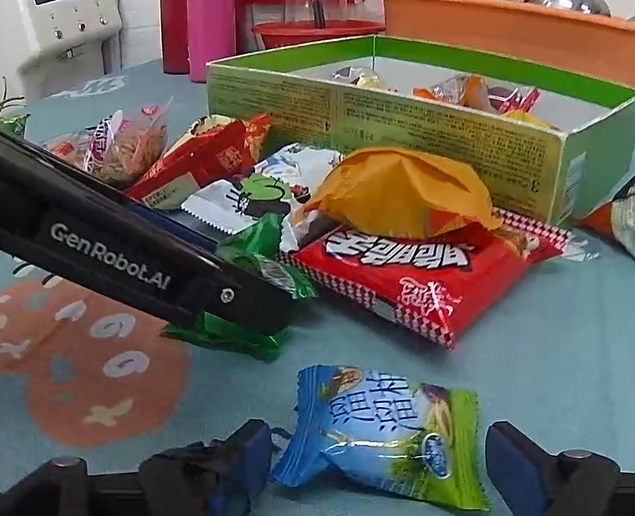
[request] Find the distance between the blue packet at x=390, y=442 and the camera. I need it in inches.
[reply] 5.3 inches.
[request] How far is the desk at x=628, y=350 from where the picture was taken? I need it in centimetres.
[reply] 19.1 centimetres.
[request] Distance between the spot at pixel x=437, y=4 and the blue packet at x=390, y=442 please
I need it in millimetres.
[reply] 452 millimetres.
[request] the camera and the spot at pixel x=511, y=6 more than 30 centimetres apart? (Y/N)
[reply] Y.
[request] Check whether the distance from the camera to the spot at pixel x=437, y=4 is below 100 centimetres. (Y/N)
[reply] Y.
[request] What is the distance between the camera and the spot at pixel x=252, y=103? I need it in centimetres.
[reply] 35.5 centimetres.
